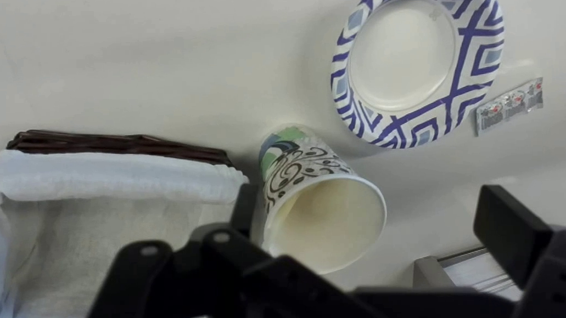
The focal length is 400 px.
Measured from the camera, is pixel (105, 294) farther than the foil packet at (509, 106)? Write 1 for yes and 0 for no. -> 0
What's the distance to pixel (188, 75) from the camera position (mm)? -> Estimated at 318 millimeters.
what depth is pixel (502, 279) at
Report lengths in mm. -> Somewhere near 472 millimeters.
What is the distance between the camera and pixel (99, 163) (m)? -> Approximately 0.262 meters.
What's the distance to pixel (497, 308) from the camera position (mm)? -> I'd estimate 89 millimeters.
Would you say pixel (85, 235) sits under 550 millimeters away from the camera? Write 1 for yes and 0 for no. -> 1
